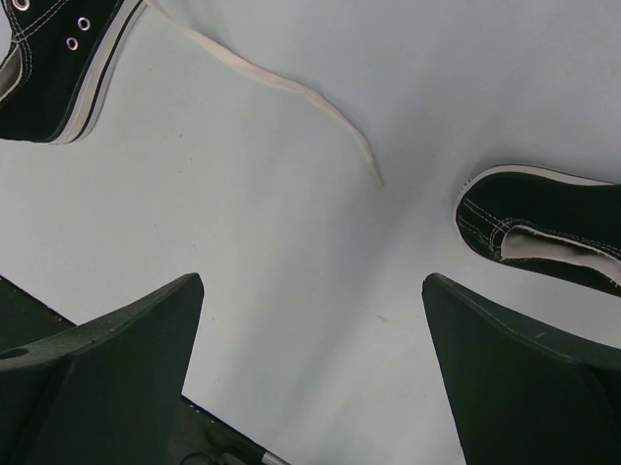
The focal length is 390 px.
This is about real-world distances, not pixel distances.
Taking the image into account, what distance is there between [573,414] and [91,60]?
34.4 centimetres

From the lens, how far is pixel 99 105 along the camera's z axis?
0.32 m

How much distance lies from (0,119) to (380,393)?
0.35 metres

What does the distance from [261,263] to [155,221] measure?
0.10 meters

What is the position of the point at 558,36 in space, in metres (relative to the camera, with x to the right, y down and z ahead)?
(0.152, -0.120, 0.232)

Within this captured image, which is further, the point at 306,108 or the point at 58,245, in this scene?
the point at 58,245

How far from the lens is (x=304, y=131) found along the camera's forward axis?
28.1 cm

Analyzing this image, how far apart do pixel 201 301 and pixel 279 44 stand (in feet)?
0.68

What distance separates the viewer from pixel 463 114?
25.3 centimetres

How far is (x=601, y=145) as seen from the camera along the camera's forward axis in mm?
237

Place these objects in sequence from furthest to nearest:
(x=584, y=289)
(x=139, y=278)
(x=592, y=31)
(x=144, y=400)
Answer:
1. (x=139, y=278)
2. (x=584, y=289)
3. (x=592, y=31)
4. (x=144, y=400)

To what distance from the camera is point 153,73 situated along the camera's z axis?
0.30 meters

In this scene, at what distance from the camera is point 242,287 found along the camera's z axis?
1.036 ft

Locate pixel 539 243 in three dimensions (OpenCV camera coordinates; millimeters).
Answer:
(128, 6, 212)

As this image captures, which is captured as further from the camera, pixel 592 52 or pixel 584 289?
pixel 584 289

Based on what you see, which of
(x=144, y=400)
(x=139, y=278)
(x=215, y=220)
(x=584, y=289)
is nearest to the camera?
(x=144, y=400)

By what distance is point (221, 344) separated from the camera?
0.33m

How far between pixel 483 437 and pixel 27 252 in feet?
1.37

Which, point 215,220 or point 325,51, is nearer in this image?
point 325,51

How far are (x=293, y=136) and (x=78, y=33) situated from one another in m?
0.17

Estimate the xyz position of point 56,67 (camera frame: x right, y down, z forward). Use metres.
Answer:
(-0.182, -0.118, 0.275)

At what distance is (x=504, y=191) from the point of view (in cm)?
22.0

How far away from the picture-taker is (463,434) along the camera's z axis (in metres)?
0.11
